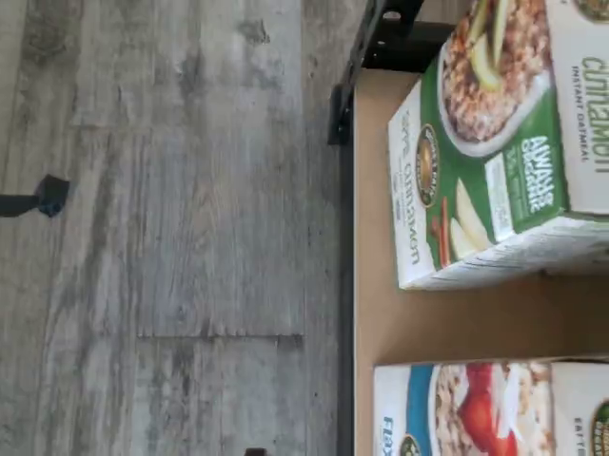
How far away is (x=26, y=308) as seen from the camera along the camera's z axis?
0.453 metres

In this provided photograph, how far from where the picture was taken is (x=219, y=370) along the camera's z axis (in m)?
0.456

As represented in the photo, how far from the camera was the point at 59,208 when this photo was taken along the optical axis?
0.474 m

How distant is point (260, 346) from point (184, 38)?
28.6 cm

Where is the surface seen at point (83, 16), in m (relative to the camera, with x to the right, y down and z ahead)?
(-0.206, -0.200, 0.520)

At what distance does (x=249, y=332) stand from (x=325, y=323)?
63 millimetres

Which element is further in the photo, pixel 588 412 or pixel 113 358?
pixel 113 358

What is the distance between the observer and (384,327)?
40.0 centimetres

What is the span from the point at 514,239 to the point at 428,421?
0.325 ft

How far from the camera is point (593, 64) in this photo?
0.229m

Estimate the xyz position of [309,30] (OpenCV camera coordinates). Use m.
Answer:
(-0.003, -0.195, 0.541)

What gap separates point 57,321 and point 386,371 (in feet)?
0.868

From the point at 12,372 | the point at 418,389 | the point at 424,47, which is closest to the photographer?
the point at 418,389

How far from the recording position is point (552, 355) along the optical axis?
0.408 m

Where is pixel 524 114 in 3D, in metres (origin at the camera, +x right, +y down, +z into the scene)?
(0.086, -0.050, 0.235)

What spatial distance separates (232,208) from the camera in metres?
0.490

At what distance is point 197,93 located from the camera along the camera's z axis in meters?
0.513

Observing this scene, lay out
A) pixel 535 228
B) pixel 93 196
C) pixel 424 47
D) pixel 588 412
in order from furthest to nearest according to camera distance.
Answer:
pixel 93 196 > pixel 424 47 > pixel 535 228 > pixel 588 412

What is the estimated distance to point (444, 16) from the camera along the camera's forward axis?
0.559 meters

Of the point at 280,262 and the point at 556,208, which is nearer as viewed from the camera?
the point at 556,208

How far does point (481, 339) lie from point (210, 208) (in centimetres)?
24.2

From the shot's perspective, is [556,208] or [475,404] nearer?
[556,208]

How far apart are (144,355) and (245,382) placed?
8.2cm
